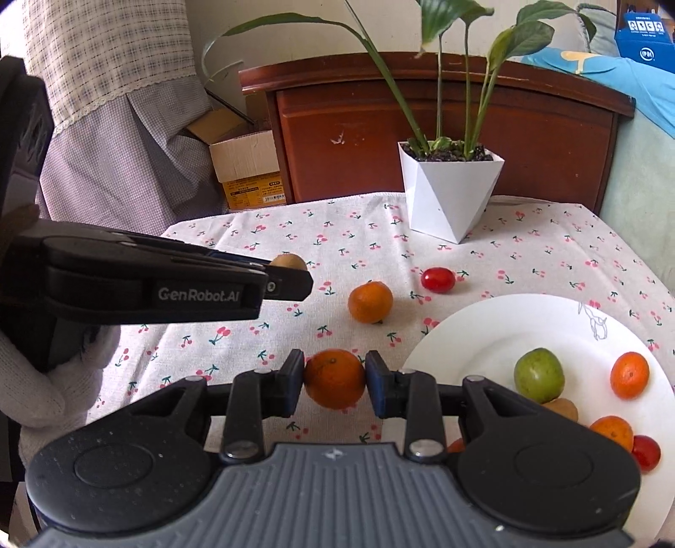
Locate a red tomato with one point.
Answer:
(646, 453)

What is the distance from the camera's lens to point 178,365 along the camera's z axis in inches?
8.00

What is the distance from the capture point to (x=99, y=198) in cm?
39.6

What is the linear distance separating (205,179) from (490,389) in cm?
52.8

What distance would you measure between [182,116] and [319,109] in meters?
0.288

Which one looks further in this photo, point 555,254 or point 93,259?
point 555,254

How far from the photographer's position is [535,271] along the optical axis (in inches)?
9.52

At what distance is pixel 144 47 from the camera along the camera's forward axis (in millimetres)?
320

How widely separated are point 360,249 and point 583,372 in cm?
22.0

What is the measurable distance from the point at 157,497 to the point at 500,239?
33.1cm

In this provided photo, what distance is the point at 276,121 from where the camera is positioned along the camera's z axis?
0.321m

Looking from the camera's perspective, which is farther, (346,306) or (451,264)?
(451,264)

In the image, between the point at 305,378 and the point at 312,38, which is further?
the point at 312,38

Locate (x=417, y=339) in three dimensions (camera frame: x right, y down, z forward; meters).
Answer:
(0.057, 0.038, 0.204)

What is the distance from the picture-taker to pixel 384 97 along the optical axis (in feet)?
0.935

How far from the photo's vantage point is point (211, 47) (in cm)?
56.2

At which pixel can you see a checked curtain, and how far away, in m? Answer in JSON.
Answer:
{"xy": [106, 76], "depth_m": 0.298}

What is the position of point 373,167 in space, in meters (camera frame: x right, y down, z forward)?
(0.046, -0.133, 0.342)

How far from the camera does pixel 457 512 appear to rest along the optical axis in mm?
38

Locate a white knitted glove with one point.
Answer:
[55, 380]

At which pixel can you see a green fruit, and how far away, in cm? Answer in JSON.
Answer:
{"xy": [539, 375], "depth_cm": 13.5}
